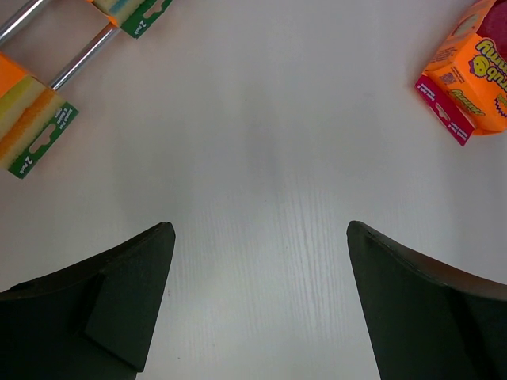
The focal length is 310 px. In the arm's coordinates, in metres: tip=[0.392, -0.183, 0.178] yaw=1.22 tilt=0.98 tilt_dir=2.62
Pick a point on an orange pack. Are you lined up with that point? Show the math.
Orange pack: at (465, 73)
Going straight down, the gripper lands at: (222, 223)
Offset right in the image ≈ 0.244 m
Offset up in the image ≈ 0.152 m
Image right, in the arm's axes = (cos(yaw), sin(yaw)) = (cos(1.22), sin(1.22)) = (0.344, 0.939)
Image up, in the arm's axes = (-sin(yaw), cos(yaw)) = (-0.939, 0.344)
Move = offset right × image right + offset up × image up = 0.244 × (0.344, 0.939) + 0.152 × (-0.939, 0.344) = (-0.059, 0.281) m
Goal = tip + move = (0.392, -0.183) + (-0.059, 0.281) = (0.333, 0.098) m
Distance to move = √((-0.059)² + 0.281²) = 0.287 m
Lined up (within 0.02 m)? 0.287 ≥ 0.02, so no
